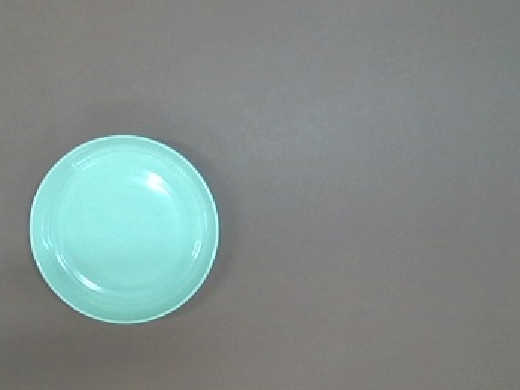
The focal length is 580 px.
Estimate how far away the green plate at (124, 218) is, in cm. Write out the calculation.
Physical size ~ 19.7 cm
Opposite edges: (30, 229), (218, 229)
Apparent size = 218 - 30 = 188 px
Distance from the camera = focal length * physical size / apparent size = 580 * 19.7 / 188 = 60.8 cm
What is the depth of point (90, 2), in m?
0.605
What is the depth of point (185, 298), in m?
0.614
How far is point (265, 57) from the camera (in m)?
0.610
